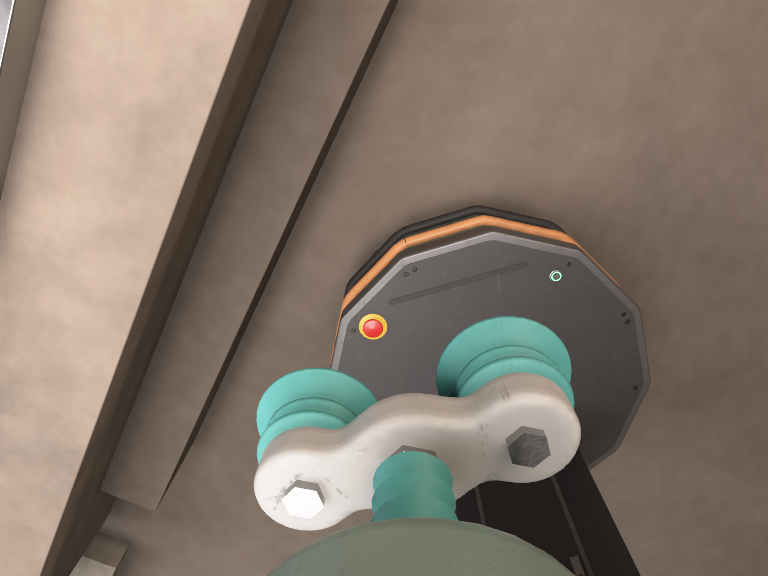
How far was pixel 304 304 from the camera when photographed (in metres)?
1.132

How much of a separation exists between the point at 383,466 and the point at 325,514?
0.86 inches

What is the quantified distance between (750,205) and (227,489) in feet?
4.458

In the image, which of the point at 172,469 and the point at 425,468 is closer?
the point at 425,468

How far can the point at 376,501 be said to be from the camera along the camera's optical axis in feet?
0.320

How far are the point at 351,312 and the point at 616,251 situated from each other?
58.8cm

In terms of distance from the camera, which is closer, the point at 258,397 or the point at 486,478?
the point at 486,478

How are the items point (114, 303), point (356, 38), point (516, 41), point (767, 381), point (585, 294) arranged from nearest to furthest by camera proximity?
point (114, 303), point (356, 38), point (585, 294), point (516, 41), point (767, 381)

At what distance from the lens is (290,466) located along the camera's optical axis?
0.354 feet

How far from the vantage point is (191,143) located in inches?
18.46

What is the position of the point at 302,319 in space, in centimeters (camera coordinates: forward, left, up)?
(114.6, 18.0, -7.0)

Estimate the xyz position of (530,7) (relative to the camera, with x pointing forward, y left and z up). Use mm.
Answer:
(906, -256, 491)

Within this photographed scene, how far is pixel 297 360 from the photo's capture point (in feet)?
3.892

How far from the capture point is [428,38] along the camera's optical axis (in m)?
0.928

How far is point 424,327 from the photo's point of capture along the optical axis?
863mm

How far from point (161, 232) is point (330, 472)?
1.485 ft

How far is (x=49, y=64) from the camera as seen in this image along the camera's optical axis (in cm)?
44.6

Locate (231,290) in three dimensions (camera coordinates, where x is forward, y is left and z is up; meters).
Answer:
(0.883, 0.260, -0.004)

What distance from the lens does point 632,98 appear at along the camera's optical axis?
3.145 feet

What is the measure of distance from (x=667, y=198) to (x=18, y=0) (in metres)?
1.054

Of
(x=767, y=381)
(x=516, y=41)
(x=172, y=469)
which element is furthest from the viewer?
(x=767, y=381)

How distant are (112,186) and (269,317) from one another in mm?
680

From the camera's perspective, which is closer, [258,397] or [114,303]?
[114,303]
